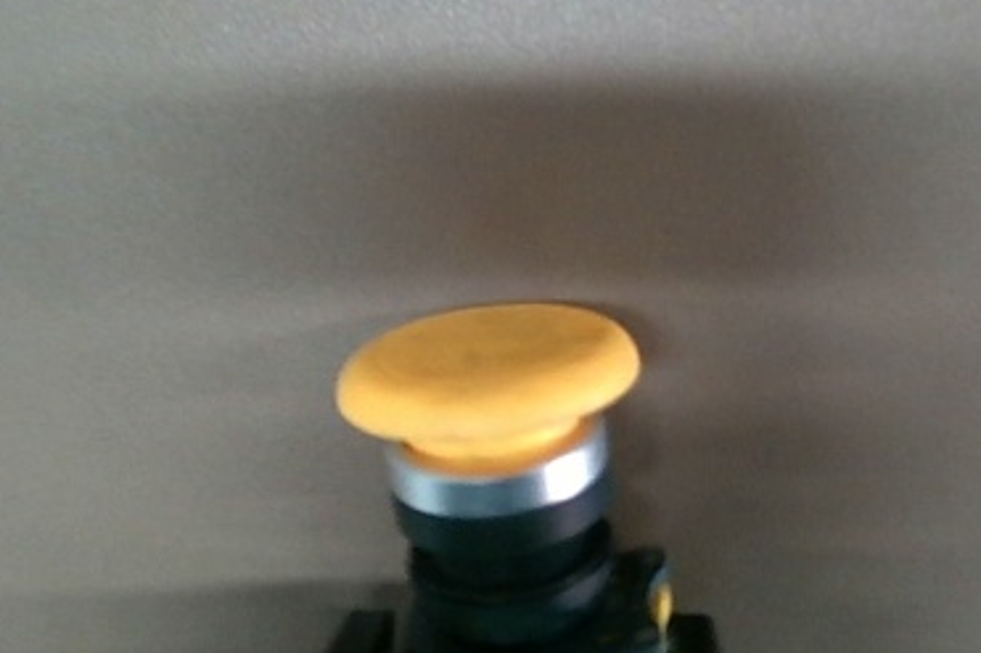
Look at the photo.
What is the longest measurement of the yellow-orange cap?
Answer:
Roughly 3.6cm
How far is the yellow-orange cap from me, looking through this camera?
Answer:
Roughly 12.2cm
